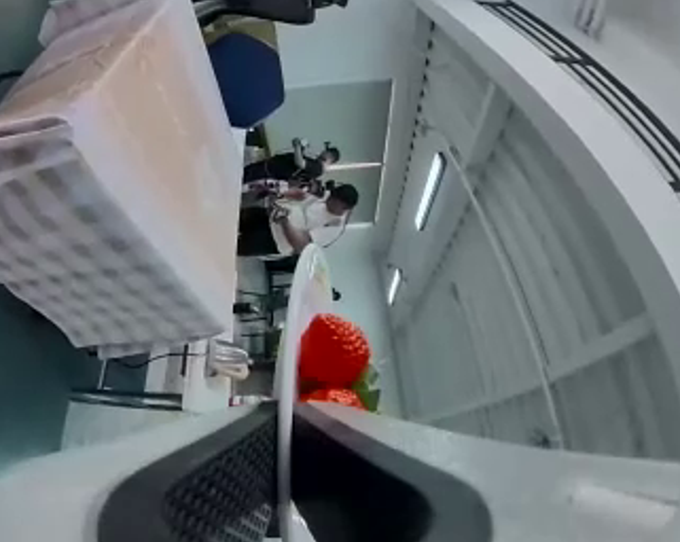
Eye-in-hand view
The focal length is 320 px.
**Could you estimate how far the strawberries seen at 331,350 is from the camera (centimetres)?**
approx. 13.6 cm

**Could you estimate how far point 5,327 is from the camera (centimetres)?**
approx. 61.7 cm

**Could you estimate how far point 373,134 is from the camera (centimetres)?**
approx. 485.9 cm

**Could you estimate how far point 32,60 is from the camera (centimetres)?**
approx. 64.1 cm

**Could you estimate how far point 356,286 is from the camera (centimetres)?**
approx. 577.8 cm

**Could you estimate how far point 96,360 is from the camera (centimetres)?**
approx. 102.2 cm

